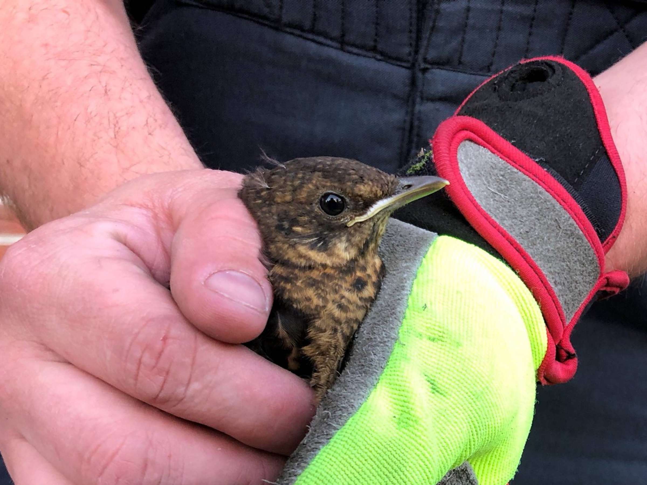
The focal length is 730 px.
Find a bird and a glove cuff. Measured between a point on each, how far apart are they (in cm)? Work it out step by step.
Bird: at (322, 255), depth ≈ 18.3 cm
Glove cuff: at (539, 189), depth ≈ 18.9 cm
Difference across the image ≈ 5.9 cm
Depth difference = 18.9 − 18.3 = 0.6 cm
Total distance = √(difference across the image² + depth difference²) = √(5.9² + 0.6²) = 5.9 cm
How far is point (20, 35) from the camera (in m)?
0.232
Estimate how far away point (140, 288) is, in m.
0.157
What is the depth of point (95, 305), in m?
0.154
